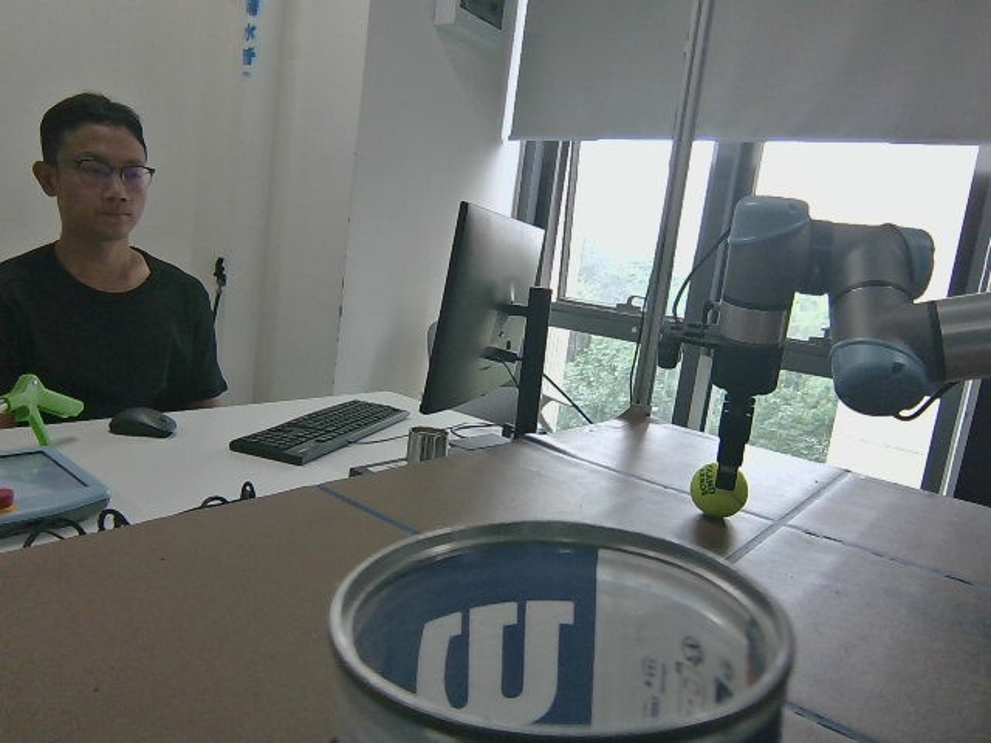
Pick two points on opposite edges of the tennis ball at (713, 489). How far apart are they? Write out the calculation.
Actual size ≈ 6.5 cm
Edge pixels: (691, 481), (744, 501)
Size in pixels = √((744 − 691)² + (501 − 481)²) = 57 px
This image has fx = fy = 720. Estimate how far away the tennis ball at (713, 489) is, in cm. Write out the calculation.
Distance from the camera = focal length × actual size / size in pixels = 720 × 6.5 / 57 = 82.1 cm
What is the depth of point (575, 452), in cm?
109.7
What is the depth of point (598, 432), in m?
1.25
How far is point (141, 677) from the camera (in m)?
0.44
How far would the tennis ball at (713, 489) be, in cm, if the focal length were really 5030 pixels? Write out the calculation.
Distance from the camera = focal length × actual size / size in pixels = 5030 × 6.5 / 57 = 573.6 cm
